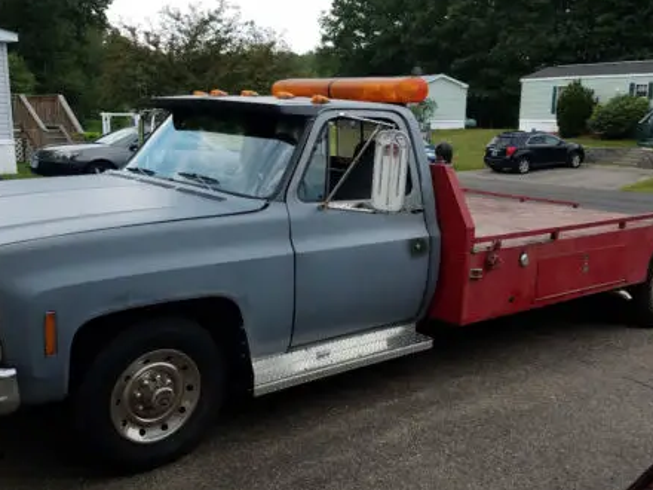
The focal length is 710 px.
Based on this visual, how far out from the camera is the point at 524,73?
6229cm

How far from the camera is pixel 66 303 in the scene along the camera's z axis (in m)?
3.43

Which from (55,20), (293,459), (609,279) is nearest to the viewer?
(293,459)

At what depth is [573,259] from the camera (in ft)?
19.6

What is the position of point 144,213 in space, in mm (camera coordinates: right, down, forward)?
(-1016, -179, 3983)

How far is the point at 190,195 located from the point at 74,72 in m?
61.8

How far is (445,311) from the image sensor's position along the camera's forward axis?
17.1 feet

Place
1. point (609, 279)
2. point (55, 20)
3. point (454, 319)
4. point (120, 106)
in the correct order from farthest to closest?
point (55, 20)
point (120, 106)
point (609, 279)
point (454, 319)

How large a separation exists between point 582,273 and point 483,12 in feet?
210

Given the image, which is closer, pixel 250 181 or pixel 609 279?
pixel 250 181

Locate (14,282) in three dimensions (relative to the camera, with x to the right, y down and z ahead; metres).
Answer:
(-1.44, 0.17, 3.30)

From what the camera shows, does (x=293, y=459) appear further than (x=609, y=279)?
No

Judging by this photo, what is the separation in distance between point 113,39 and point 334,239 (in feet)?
77.9

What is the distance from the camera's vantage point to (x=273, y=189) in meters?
4.40

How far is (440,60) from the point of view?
68.4m

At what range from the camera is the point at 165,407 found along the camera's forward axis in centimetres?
396

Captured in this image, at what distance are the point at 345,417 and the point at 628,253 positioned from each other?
3.34 meters

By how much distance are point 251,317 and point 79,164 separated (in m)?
14.2

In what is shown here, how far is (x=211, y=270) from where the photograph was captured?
3.93 metres

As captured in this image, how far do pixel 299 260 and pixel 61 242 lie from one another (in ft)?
4.61

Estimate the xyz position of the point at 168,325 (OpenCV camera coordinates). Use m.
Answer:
(-0.85, 0.43, 3.84)

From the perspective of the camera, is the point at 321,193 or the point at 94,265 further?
the point at 321,193

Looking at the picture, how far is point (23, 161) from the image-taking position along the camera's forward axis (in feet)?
83.9
